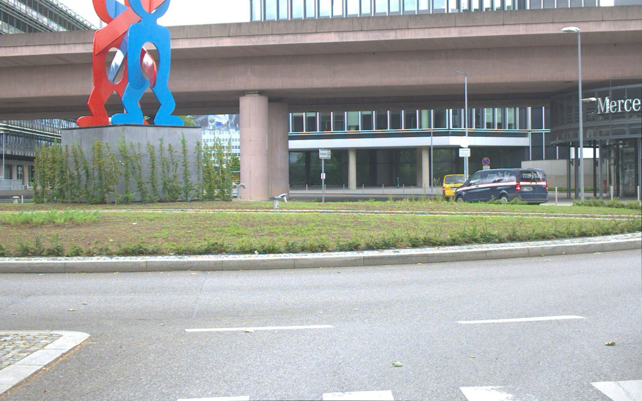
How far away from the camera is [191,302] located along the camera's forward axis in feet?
47.5

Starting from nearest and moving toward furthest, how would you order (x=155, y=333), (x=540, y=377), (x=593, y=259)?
(x=540, y=377)
(x=155, y=333)
(x=593, y=259)

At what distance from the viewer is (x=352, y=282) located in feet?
55.1

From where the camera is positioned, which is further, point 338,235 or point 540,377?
point 338,235

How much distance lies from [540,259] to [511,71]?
55908mm

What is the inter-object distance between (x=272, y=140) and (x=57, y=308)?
66.4m

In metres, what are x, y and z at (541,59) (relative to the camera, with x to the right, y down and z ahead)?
(14.51, -8.84, 74.56)

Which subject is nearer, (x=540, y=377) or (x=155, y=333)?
(x=540, y=377)

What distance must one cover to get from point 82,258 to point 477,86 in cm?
5965

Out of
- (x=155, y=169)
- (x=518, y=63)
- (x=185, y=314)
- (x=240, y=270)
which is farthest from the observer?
(x=518, y=63)

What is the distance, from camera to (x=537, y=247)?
68.9ft

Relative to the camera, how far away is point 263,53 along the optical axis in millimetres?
78192

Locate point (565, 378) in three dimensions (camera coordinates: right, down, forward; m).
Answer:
(1.91, 1.40, 8.89)

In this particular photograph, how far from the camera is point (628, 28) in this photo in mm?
69298

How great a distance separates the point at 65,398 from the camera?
26.0 ft

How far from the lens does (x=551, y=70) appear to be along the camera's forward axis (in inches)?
2929

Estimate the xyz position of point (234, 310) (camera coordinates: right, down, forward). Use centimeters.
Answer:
(-101, 136, 1377)

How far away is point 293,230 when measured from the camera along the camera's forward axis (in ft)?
76.8

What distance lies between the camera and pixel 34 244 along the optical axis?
64.9 feet

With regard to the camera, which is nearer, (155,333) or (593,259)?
(155,333)

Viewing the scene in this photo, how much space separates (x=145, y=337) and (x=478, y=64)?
6626cm

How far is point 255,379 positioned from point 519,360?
7.90 feet

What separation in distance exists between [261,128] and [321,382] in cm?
7148
